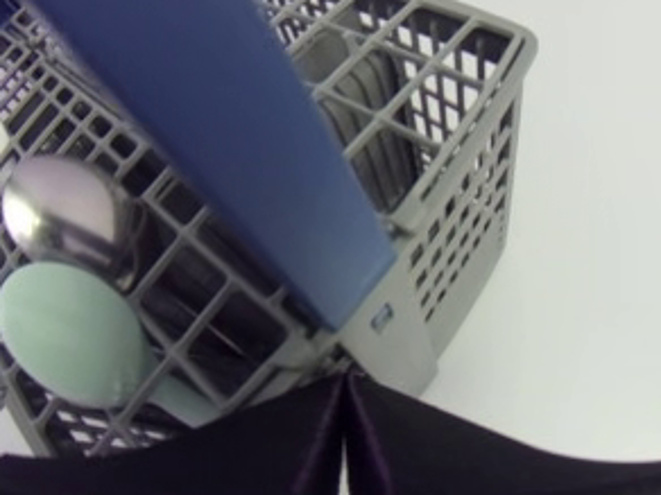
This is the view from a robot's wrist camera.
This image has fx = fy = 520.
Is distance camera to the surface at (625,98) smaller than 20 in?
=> Yes.
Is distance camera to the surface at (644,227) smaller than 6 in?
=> No.
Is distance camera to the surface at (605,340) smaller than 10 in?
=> Yes.
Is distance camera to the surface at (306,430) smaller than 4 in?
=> Yes.
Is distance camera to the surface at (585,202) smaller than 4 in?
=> No.
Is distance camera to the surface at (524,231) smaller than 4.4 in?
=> No.
